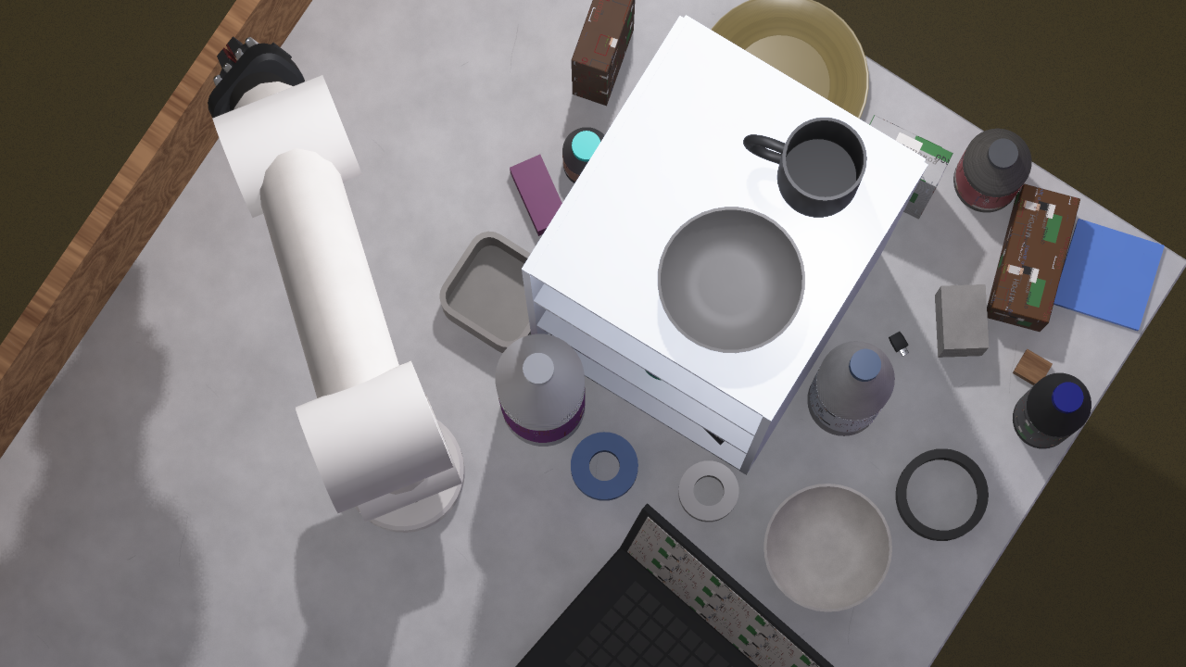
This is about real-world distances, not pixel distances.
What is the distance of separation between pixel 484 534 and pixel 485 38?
0.53m

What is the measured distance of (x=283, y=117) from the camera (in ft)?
9.80

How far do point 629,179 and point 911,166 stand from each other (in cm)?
25.5

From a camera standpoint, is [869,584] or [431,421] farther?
[869,584]

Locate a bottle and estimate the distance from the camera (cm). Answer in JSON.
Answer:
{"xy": [992, 170], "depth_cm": 348.4}

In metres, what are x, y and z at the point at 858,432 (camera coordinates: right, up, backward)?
(0.277, -0.103, -3.570)

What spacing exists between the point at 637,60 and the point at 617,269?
0.60 meters

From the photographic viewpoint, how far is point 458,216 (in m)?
3.61

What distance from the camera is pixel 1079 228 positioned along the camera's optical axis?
11.819 ft

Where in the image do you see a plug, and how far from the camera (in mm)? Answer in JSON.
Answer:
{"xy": [899, 343], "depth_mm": 3587}

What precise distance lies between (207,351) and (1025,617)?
1.32 meters

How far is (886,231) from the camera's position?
308.3 centimetres

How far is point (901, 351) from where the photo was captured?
3589 millimetres

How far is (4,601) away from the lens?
356.0 centimetres

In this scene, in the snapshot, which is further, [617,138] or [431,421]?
[617,138]

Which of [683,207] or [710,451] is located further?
[710,451]

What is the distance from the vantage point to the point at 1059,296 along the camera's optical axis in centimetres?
359.3

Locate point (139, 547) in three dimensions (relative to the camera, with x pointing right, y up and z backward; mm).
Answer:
(-474, -223, -3568)

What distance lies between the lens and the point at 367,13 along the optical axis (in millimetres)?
3644
